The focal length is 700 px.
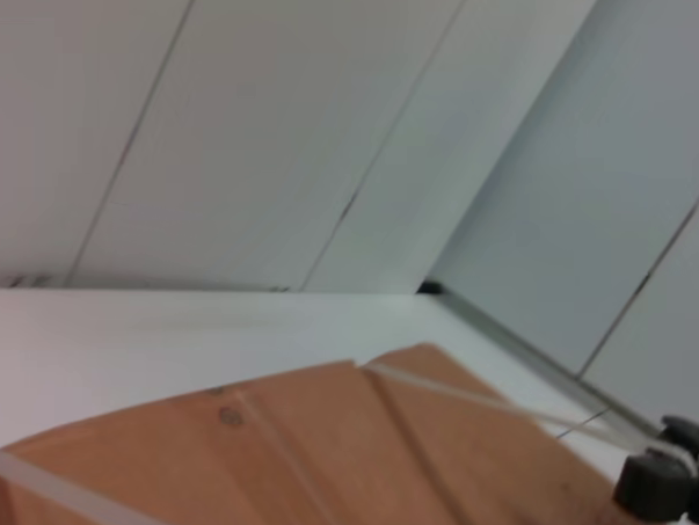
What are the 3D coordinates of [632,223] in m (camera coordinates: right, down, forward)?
(0.476, -0.067, 1.203)

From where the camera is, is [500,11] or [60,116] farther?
[500,11]

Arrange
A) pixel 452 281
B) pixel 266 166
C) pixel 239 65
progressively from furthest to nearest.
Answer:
pixel 452 281 → pixel 266 166 → pixel 239 65

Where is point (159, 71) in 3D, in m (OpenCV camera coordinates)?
(-0.189, -0.191, 0.705)

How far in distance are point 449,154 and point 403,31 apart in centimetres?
30.2

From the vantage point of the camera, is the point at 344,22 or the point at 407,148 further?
the point at 407,148

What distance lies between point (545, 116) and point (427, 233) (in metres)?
0.303

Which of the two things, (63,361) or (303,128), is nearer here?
(63,361)

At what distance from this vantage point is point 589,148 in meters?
1.247

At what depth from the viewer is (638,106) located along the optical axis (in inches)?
47.23

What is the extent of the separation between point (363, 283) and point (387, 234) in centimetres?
10.0

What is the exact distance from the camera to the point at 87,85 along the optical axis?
2.171ft

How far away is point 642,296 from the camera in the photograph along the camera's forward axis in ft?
3.916

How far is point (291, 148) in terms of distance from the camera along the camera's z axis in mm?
898

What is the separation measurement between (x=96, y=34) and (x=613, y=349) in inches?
37.94

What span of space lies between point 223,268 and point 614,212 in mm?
688

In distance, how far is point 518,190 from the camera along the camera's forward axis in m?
1.325

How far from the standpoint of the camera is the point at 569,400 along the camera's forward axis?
48.79 inches

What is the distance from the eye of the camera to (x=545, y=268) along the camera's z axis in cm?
129.6

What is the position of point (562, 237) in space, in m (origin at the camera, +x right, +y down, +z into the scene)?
(0.382, -0.046, 1.275)

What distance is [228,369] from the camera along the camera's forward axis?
0.782 meters

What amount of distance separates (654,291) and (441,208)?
1.243ft

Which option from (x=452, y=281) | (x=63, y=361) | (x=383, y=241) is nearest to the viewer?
(x=63, y=361)
